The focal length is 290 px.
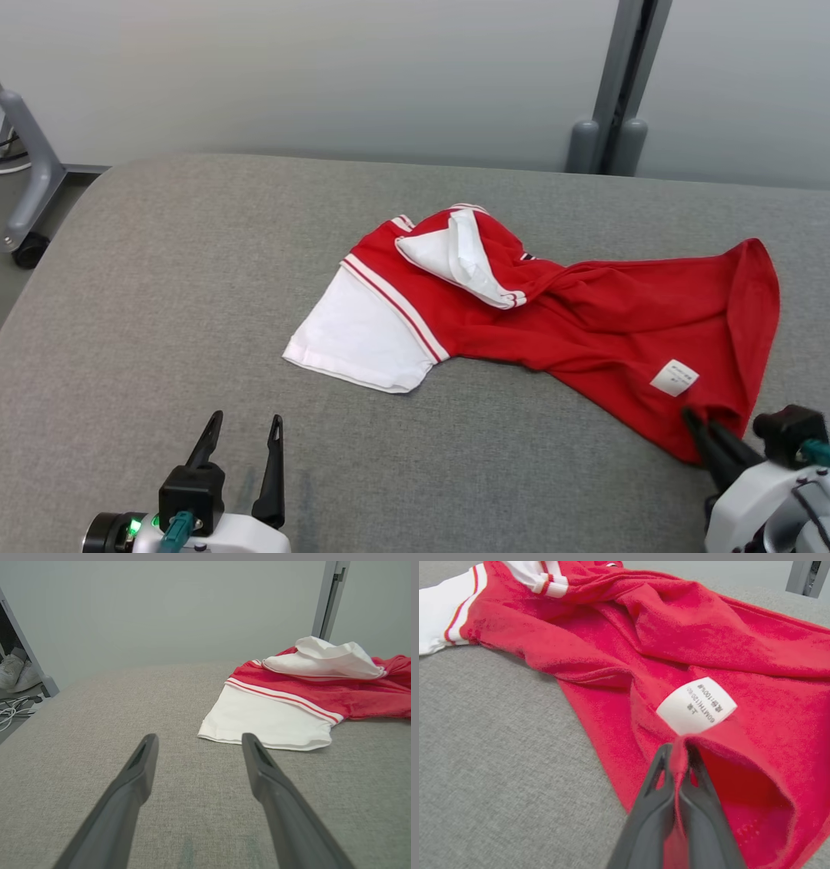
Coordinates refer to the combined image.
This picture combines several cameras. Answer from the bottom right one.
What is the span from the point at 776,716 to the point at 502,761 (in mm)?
150

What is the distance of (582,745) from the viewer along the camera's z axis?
0.163 meters

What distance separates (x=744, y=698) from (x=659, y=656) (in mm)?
62

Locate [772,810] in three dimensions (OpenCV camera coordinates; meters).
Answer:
(0.063, 0.041, 0.117)

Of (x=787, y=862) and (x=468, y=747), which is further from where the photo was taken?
(x=468, y=747)

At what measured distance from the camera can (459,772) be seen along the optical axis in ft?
0.543

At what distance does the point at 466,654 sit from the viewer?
0.760 ft

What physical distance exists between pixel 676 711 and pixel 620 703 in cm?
5.1

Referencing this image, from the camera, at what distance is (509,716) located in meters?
0.184

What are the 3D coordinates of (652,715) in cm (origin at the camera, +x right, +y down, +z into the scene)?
(1.3, 0.0, 13.4)

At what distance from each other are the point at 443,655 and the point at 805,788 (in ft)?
0.841

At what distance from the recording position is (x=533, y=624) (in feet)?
0.676

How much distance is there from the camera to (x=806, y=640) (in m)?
0.190

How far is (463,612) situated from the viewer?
0.255m

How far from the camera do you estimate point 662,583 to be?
0.197 metres

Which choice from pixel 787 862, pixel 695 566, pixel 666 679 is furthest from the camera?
pixel 695 566

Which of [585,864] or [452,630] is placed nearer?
[585,864]
